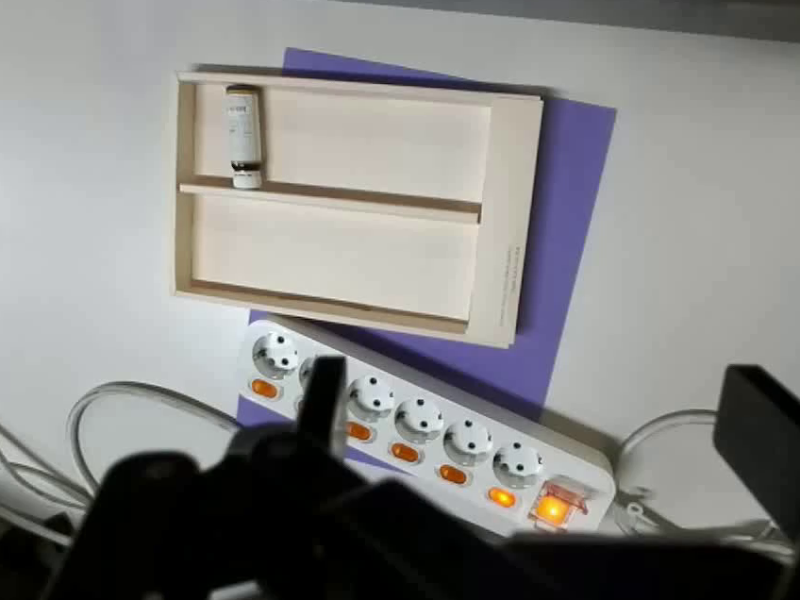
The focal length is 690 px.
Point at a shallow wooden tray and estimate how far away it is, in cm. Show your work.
Location: (504, 220)
Edges: (175, 172), (529, 220)
Size in the image = √((529 - 175)² + (220 - 172)²) = 357 px
Real size ≈ 28.7 cm
Distance from the camera = focal length · real size / size in the image = 690 · 28.7 / 357 = 55.5 cm
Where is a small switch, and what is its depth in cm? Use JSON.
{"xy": [501, 497], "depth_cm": 54.5}
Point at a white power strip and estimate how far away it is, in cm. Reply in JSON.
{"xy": [444, 407], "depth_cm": 53.5}
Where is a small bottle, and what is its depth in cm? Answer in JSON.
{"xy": [244, 135], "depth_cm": 53.7}
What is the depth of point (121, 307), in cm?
61.2
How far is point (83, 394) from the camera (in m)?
0.64
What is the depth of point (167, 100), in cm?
56.2
